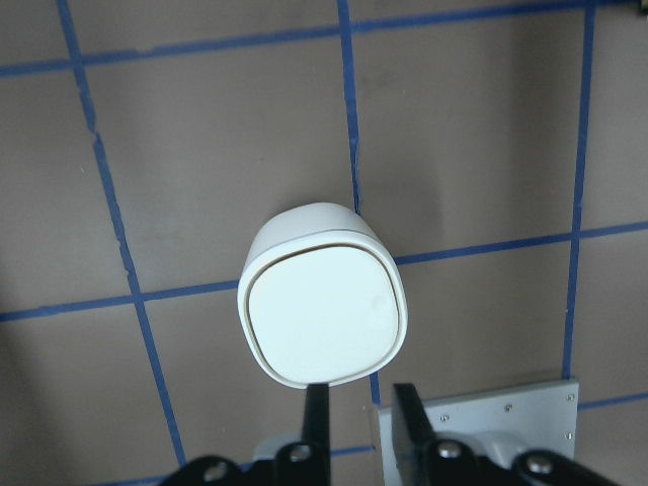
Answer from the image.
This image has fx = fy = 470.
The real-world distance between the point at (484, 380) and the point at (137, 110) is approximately 0.492 metres.
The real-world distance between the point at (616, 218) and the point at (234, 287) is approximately 0.428 metres.
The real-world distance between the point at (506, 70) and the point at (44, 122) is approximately 0.439 metres.
